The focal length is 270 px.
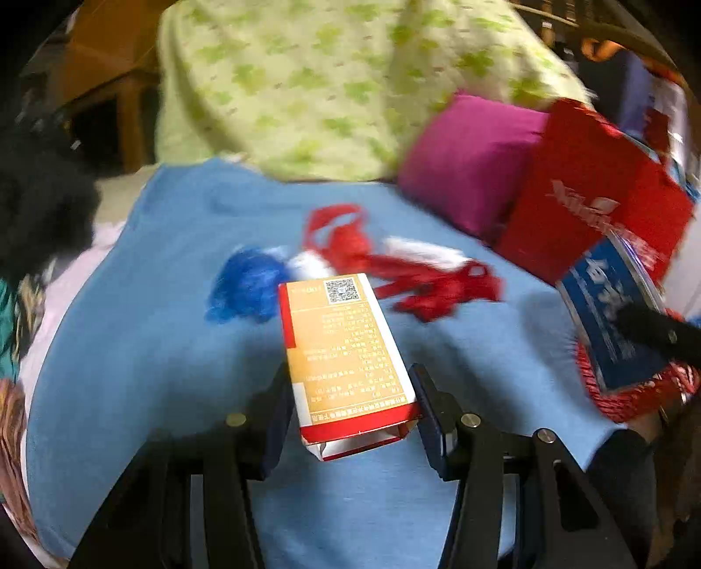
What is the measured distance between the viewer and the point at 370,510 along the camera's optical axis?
150mm

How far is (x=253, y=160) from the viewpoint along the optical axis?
0.664m

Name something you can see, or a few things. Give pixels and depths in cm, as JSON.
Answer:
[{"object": "tangled red plastic bag", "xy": [421, 280], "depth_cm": 31.7}, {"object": "pale green patterned quilt", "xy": [307, 88], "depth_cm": 70.3}, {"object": "crumpled blue wrapper", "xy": [248, 291], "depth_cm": 26.2}]

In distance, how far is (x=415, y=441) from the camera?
0.196 m

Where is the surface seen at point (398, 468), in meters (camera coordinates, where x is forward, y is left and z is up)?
(0.177, -0.039, -0.133)

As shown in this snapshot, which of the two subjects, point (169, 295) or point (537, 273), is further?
point (537, 273)

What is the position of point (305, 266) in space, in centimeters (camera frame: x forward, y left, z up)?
(29.7, 5.0, 3.7)

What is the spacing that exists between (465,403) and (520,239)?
0.339 m

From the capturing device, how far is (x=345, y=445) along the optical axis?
11.9cm

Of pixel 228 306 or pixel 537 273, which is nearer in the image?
pixel 228 306

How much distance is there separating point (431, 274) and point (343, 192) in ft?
1.305

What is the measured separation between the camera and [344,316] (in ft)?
0.408

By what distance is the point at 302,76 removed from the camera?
0.674m

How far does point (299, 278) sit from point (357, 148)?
0.690 meters

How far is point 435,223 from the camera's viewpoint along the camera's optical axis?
535 millimetres

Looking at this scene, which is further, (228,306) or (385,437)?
(228,306)

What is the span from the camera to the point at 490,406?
22.1cm
